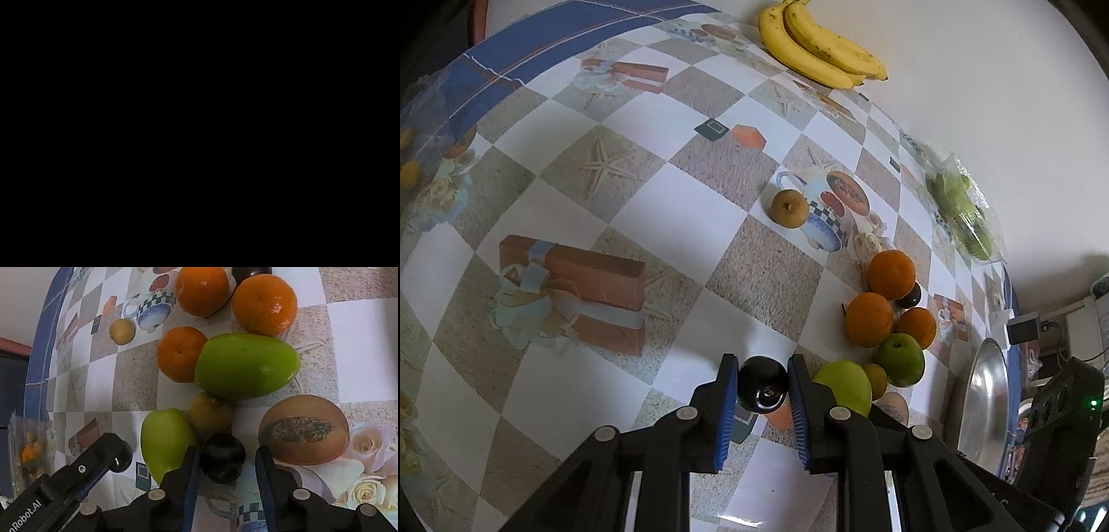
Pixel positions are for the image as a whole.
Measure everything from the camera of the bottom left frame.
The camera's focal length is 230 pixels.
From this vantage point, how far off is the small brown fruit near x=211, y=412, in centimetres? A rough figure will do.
It's 13 centimetres away.
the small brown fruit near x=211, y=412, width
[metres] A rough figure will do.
Around 0.03 metres, I'd say.
